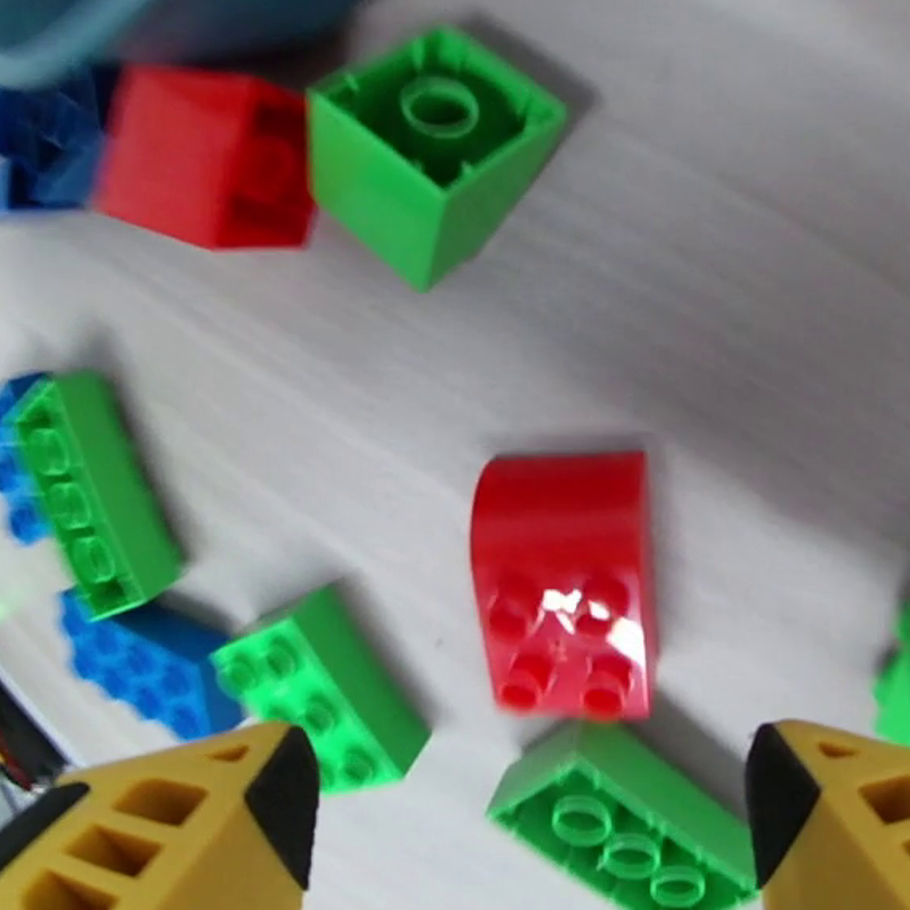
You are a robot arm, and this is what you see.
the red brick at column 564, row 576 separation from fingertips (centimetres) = 3.4
